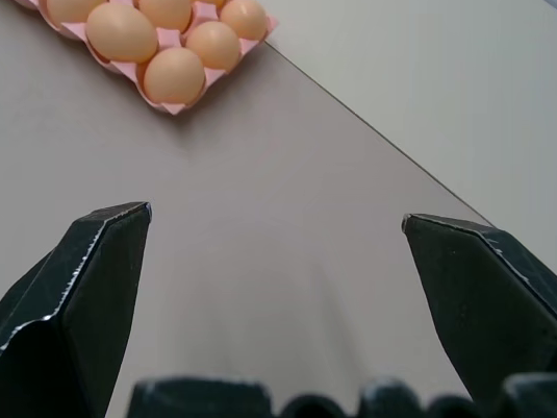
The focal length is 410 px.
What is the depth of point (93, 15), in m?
0.281
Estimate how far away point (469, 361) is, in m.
0.076
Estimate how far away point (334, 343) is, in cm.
23.8
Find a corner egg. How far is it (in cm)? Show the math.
Pixel: (214, 41)
Edges: (197, 27), (234, 64)
Size in pixels = √((234 - 197)² + (64 - 27)²) = 52 px
Physical size ≈ 3.8 cm
Distance from the camera = focal length × physical size / size in pixels = 410 × 3.8 / 52 = 30.0 cm
